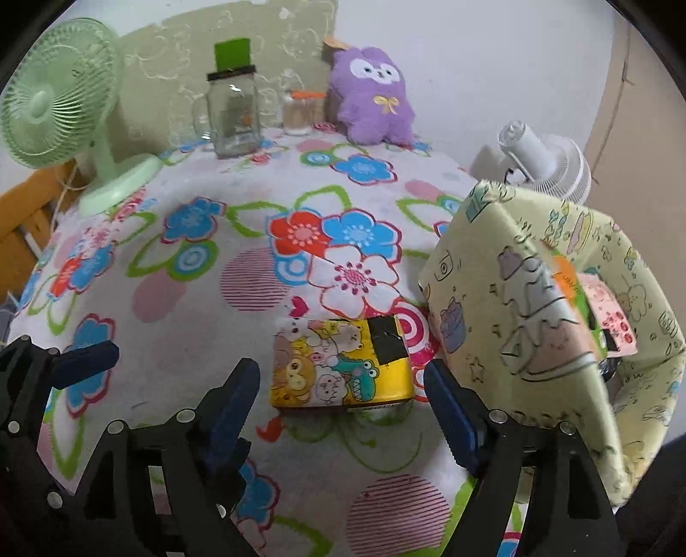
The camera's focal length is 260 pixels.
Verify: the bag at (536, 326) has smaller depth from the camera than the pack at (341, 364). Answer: Yep.
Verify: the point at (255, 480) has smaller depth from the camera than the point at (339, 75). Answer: Yep.
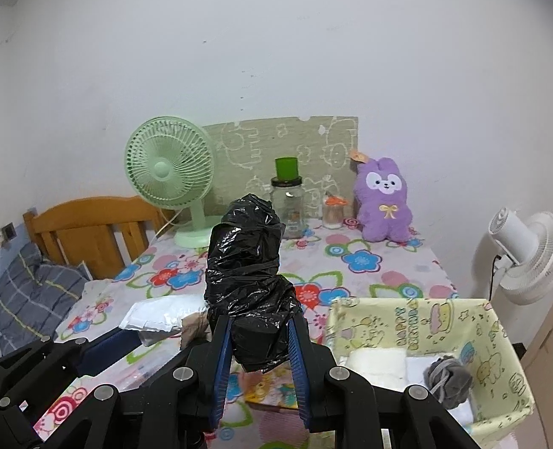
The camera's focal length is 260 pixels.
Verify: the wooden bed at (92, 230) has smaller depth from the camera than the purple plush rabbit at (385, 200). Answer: Nope.
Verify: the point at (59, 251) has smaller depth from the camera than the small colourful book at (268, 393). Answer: Nope.
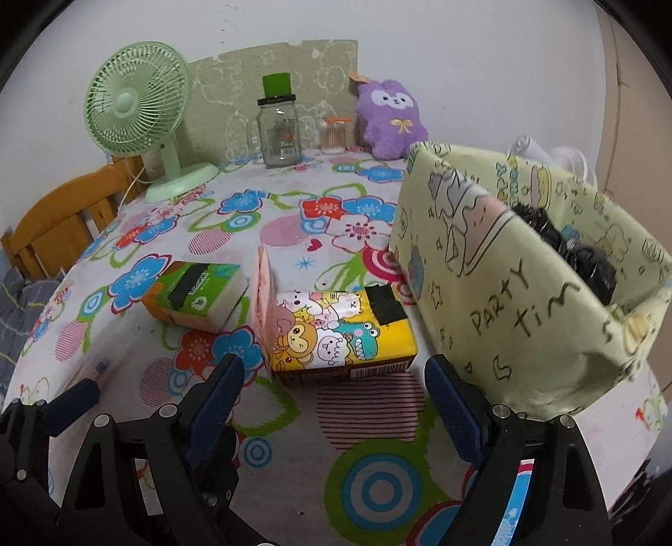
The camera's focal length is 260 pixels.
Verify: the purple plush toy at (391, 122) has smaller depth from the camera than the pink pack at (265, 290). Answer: Nope.
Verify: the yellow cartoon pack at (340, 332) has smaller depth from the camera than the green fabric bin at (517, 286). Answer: Nope.
